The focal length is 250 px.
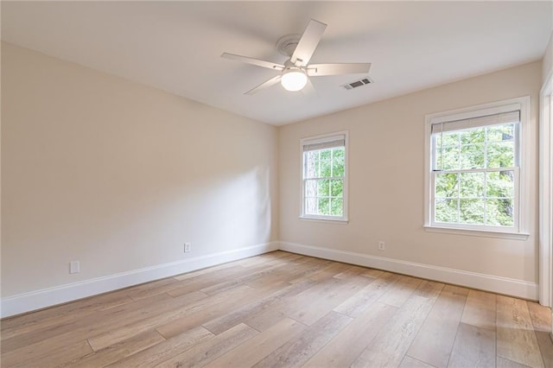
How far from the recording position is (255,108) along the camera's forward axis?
13.6ft

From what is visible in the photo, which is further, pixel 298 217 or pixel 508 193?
pixel 298 217

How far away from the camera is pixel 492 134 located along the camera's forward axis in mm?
2982

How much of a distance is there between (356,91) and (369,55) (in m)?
0.89

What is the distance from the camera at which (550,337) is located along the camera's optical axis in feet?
6.56

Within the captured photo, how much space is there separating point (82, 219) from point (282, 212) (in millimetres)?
3279

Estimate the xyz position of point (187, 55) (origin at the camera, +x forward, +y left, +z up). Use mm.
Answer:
(2566, 904, 1309)

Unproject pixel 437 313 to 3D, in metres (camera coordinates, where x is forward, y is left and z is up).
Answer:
(2.40, -1.54, -1.23)

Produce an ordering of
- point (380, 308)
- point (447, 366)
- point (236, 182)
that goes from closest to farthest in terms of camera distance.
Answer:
1. point (447, 366)
2. point (380, 308)
3. point (236, 182)

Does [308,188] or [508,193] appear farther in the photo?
[308,188]

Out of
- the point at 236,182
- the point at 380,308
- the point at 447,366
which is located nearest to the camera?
the point at 447,366

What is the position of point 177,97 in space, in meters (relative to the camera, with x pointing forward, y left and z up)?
(3.59, 1.41, 1.24)

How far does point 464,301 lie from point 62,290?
418 cm

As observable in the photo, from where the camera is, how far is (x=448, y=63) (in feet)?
8.88

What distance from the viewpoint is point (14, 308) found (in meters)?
2.33

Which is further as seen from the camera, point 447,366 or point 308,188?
point 308,188

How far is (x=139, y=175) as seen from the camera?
3211 millimetres

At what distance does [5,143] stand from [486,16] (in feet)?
14.1

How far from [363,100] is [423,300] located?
2743 mm

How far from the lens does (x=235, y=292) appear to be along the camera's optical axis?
2.92m

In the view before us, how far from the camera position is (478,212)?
3.04 meters

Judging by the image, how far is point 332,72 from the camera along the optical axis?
2.24 meters

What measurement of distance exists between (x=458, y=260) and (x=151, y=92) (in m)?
4.45
